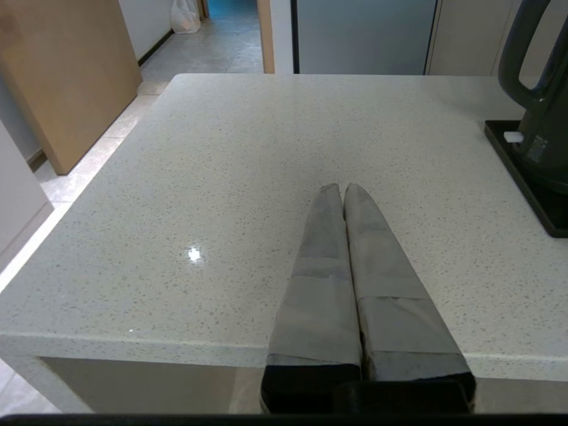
**What's the z-distance of the surface at (57, 247) from the camera? Roughly is fine. Don't use digits.**
Forty-four centimetres.

**I want the one farther from the camera, the surface at (75, 134) or the surface at (254, 171).**
The surface at (75, 134).

**With the surface at (456, 87) as zero, what's the depth of the surface at (65, 115)? Roughly is fine. Don't use digits.**
One hundred fifty-three centimetres.

**Let me know the depth of the surface at (202, 126). Roughly is fine. Don't use digits.**
Sixty-three centimetres.

**How far back from the lens is the surface at (447, 134)? Roughly is fine. Don't use digits.**
Fifty-eight centimetres.

